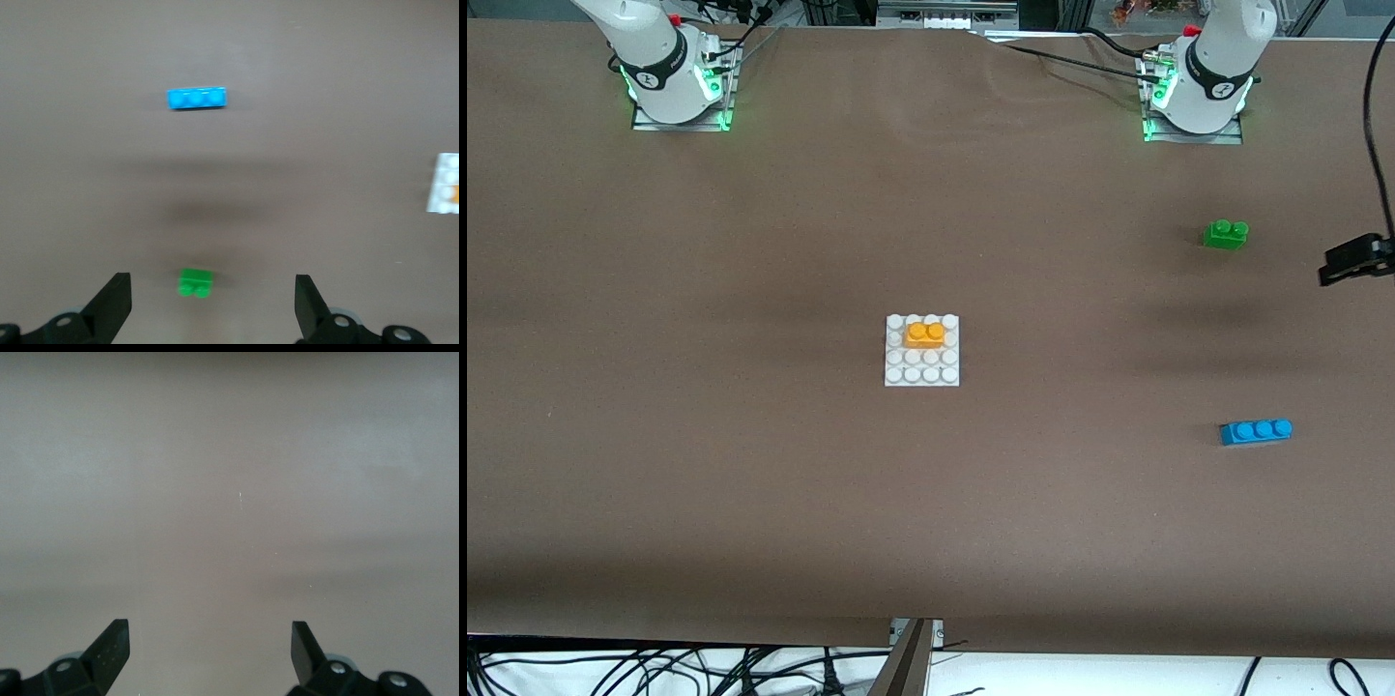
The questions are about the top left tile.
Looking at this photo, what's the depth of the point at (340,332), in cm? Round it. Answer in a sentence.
The z-distance from the camera to the point at (340,332) is 10 cm.
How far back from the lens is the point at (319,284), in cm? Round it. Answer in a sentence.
From where the picture was taken, the point at (319,284) is about 61 cm away.
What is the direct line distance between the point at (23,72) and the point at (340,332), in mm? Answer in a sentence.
Measured in 3D, the distance from the point at (23,72) to the point at (340,332) is 597 mm.
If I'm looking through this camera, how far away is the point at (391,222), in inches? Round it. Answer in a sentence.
The distance between the lens and the point at (391,222) is 23 in.
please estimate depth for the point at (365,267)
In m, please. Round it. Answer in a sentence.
From the lens, the point at (365,267) is about 0.61 m away.
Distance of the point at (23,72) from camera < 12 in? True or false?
false
